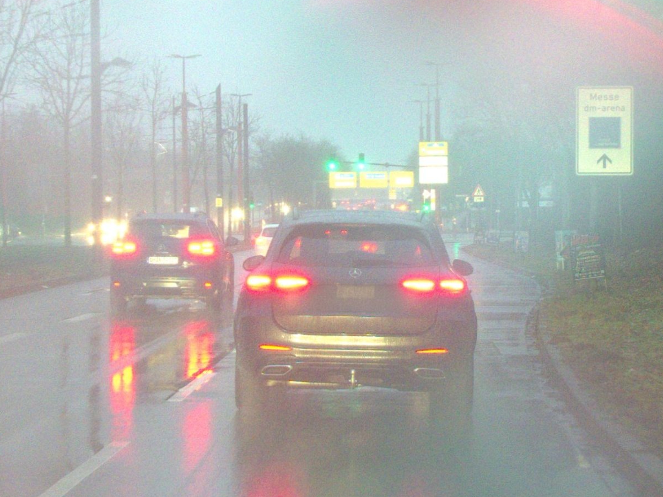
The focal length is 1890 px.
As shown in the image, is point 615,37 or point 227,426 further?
point 615,37

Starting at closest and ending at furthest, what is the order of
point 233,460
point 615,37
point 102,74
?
point 233,460
point 615,37
point 102,74

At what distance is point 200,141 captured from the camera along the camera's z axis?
13647 mm

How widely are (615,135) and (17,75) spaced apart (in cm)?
1338

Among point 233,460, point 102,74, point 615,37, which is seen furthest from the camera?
point 102,74

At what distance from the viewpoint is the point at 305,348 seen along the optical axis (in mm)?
13666

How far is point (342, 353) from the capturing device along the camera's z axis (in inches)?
538

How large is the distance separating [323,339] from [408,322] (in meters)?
0.63

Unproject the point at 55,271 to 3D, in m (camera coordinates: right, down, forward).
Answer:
(-6.59, 0.54, 45.16)

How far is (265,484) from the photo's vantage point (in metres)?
13.6

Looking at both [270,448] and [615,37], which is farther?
[615,37]

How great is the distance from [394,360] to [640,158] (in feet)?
76.1

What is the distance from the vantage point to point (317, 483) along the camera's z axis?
1358cm

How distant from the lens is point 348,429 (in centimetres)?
1361

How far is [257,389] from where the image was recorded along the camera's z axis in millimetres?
13688

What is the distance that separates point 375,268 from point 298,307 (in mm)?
621

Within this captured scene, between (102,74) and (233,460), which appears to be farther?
(102,74)

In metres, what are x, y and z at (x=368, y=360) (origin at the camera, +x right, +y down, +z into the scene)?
(0.27, 0.81, 13.66)

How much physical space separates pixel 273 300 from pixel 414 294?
3.36ft

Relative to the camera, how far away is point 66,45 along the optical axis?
1637 inches

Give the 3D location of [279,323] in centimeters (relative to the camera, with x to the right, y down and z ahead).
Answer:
(-38, 54, 1368)

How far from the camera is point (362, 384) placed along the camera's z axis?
44.7 feet

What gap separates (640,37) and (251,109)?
2334cm
